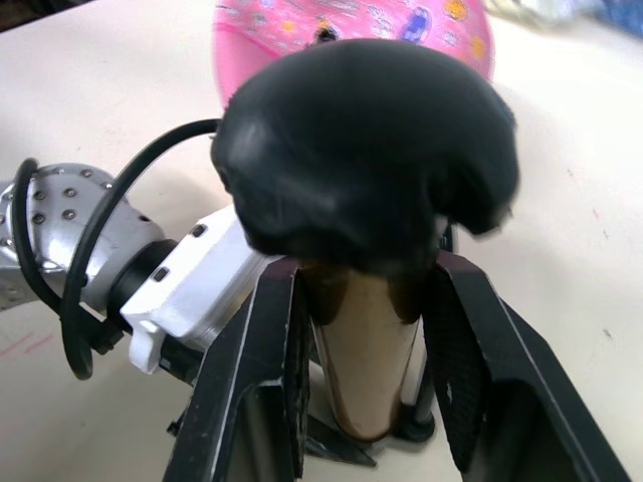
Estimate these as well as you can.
**I need the actual distance from pixel [225, 280] to the black knob handle at [367, 162], not the on-screen one. (Unit: centimetres)**
9.0

**So how far away from us is the black knob handle at [367, 162] in this picture (centimetres)?**
5.7

**Identify the one closer to the camera: pixel [132, 166] or pixel [474, 302].**
pixel [474, 302]

